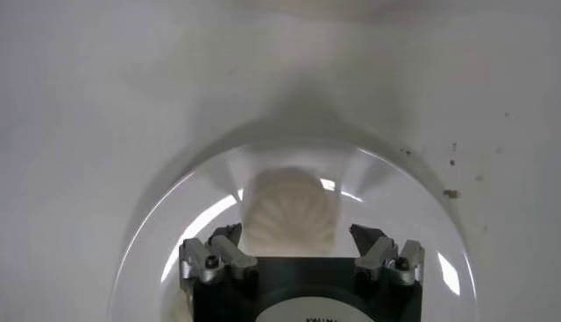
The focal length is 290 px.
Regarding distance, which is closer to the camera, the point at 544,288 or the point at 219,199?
the point at 219,199

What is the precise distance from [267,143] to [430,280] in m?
0.197

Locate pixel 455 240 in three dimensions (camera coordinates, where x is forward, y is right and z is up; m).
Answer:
(0.254, 0.153, -0.069)

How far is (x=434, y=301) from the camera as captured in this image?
26.7 cm

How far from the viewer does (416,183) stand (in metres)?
0.248

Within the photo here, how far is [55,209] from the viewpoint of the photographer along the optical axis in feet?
0.844

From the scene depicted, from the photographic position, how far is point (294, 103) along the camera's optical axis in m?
0.266

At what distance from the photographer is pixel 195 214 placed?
247 mm

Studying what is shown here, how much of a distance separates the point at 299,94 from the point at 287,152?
60 millimetres

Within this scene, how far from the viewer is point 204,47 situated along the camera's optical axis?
0.262m

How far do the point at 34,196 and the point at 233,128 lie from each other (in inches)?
7.44

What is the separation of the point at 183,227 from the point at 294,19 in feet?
0.697

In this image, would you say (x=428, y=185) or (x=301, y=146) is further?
(x=428, y=185)

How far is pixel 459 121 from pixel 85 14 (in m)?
0.362

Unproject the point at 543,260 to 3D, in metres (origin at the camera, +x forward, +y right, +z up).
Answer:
(0.280, 0.255, -0.097)

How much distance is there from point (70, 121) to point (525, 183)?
0.434m

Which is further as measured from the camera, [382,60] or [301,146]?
[382,60]

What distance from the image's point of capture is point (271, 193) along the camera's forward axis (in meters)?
0.244

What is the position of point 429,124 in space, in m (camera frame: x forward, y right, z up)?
(0.273, 0.139, 0.036)

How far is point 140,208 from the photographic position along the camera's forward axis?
26.1 centimetres

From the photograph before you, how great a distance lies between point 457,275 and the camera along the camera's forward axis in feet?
0.844
